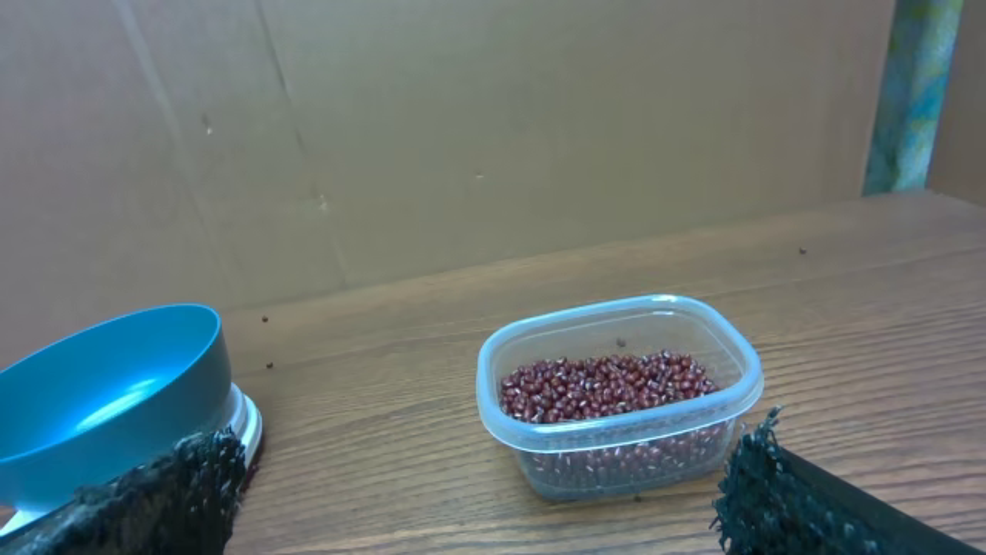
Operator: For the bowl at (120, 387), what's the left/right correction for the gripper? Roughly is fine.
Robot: 30 centimeters left.
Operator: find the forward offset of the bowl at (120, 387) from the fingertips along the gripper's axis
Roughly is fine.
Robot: 25 centimeters.
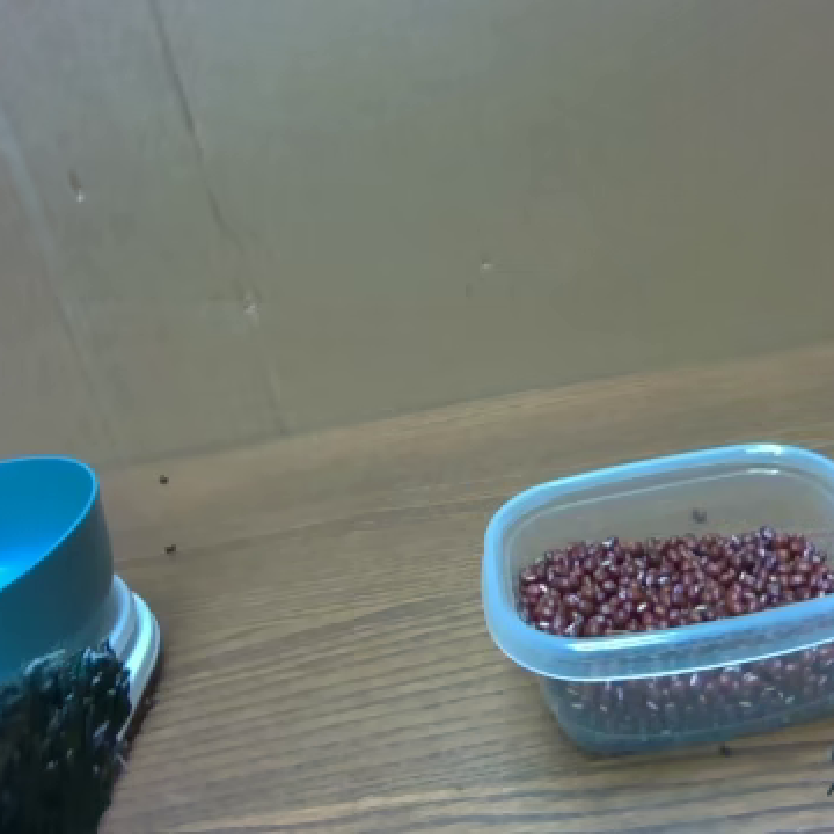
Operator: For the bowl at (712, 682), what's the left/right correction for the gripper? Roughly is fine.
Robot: 7 centimeters right.
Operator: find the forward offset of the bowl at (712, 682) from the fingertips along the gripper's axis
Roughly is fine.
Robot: 13 centimeters.
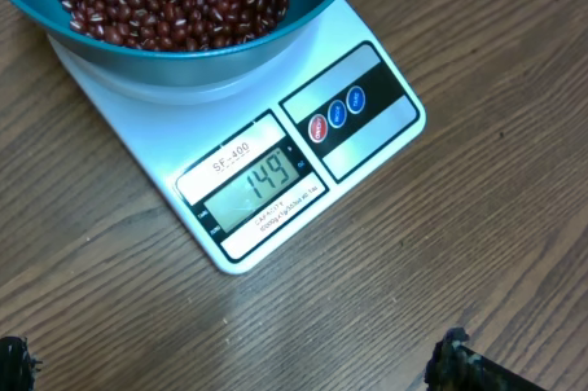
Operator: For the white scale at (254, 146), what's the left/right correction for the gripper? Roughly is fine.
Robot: 1 centimeter right.
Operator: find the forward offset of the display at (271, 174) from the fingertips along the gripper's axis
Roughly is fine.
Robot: 14 centimeters.
